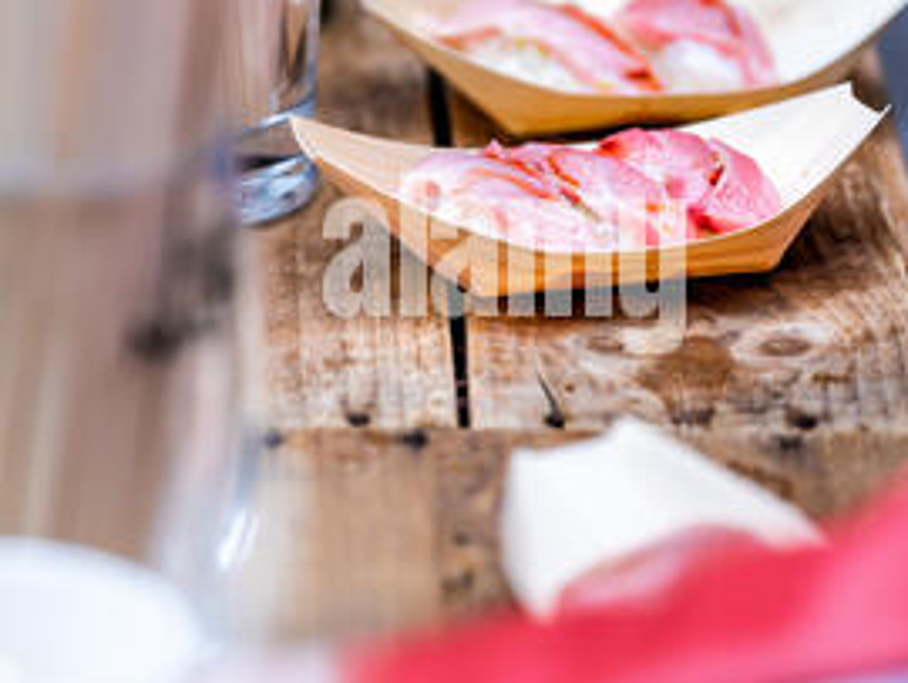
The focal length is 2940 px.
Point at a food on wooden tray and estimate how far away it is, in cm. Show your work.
Position in the image: (596, 193)
Edges: (401, 193), (775, 190)
Size in the image = √((775 − 401)² + (193 − 190)²) = 374 px
True size ≈ 10.0 cm
Depth = focal length × true size ÷ size in the image = 2940 × 10.0 ÷ 374 = 78.6 cm
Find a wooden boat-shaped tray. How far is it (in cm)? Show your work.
Position in the image: (516, 274)
Edges: (327, 180), (839, 173)
Size in the image = √((839 − 327)² + (180 − 173)²) = 512 px
True size ≈ 13.7 cm
Depth = focal length × true size ÷ size in the image = 2940 × 13.7 ÷ 512 = 78.7 cm
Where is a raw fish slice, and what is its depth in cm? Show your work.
Position in the image: (553, 42)
Edges: (459, 11), (654, 75)
Size in the image = √((654 − 459)² + (75 − 11)²) = 205 px
True size ≈ 6.1 cm
Depth = focal length × true size ÷ size in the image = 2940 × 6.1 ÷ 205 = 87.5 cm
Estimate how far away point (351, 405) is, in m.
0.75
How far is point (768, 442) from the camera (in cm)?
73.3
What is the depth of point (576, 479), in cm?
67.7
